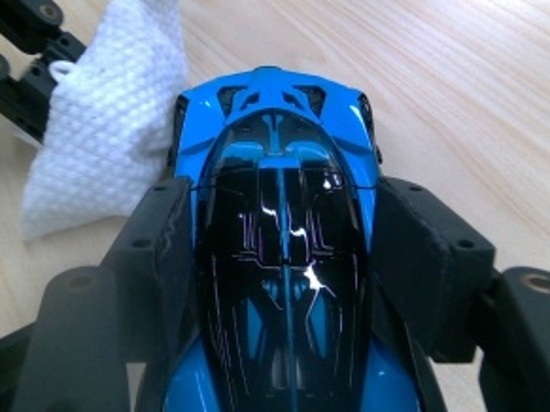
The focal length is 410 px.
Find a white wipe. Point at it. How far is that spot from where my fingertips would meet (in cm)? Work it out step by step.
Where the fingertips would meet: at (279, 208), depth ≈ 11.2 cm
White wipe: at (99, 163), depth ≈ 12.7 cm
Forward = object depth − fingertip depth = 12.7 − 11.2 = 1.5 cm
Right of the fingertips ≈ -5.5 cm
Down from the fingertips ≈ -1.3 cm
Total distance = √(forward² + right² + down²) = √(1.5² + (-5.5)² + (-1.3)²) = 5.8 cm
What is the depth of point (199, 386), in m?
0.08
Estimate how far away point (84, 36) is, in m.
0.20
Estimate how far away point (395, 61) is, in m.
0.19
